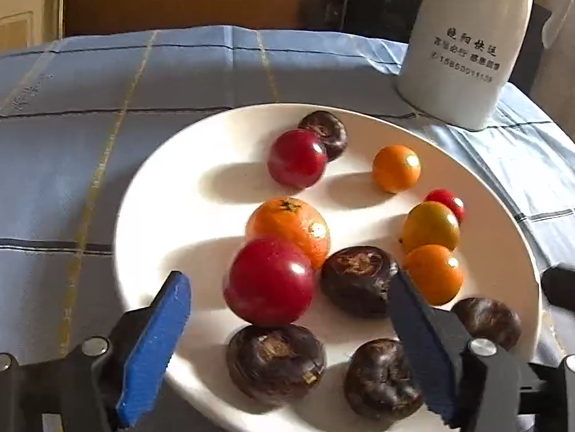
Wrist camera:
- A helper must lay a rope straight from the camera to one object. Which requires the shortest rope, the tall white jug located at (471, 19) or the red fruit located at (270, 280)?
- The red fruit.
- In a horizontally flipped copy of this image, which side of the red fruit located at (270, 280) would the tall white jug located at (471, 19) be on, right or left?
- Left.
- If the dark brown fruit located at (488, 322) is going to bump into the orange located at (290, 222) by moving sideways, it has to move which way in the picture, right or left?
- Left.
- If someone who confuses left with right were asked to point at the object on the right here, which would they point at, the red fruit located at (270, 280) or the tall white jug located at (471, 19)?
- The red fruit.
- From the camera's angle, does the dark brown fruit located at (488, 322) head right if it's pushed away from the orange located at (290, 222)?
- Yes.
